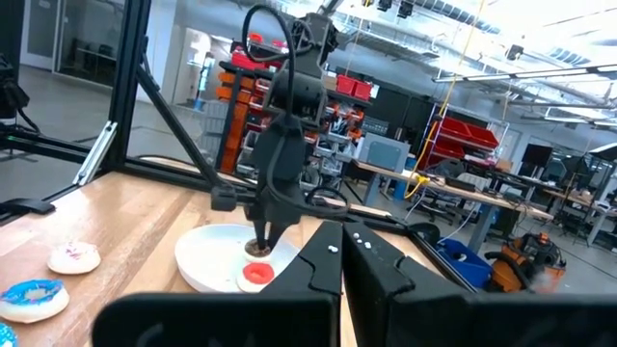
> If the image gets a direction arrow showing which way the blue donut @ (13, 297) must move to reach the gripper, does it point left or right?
right
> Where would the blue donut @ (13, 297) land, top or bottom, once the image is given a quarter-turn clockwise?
top
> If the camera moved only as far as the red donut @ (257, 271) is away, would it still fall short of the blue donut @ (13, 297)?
no
